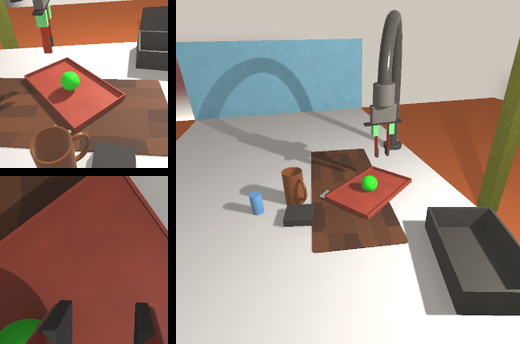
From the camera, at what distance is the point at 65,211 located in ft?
0.79

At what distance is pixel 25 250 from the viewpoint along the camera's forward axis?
0.819 feet

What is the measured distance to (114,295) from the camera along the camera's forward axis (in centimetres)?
24.6

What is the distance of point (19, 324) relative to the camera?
0.23 meters

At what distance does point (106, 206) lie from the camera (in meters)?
0.23

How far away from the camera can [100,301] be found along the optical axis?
24.9cm
